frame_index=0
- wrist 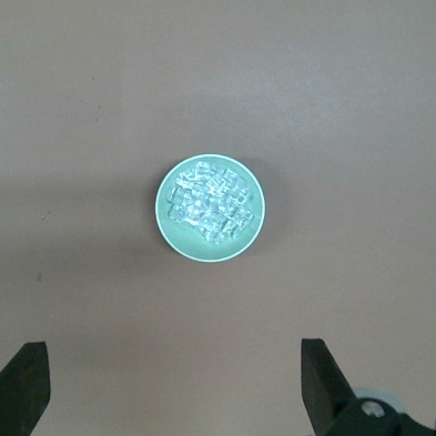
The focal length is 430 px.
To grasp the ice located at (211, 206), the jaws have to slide right.
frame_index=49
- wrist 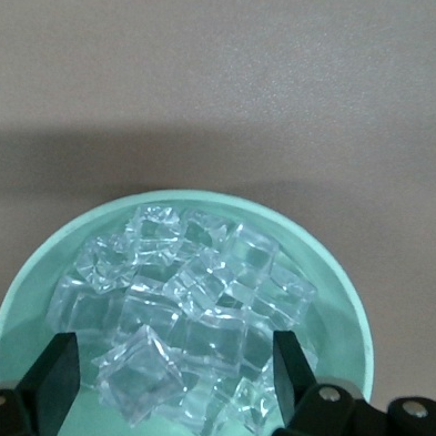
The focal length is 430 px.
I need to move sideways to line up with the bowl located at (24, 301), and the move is 5 cm to the left.
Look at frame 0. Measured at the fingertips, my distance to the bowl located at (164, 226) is 38 cm.
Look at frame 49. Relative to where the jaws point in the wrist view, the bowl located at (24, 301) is 2 cm up.
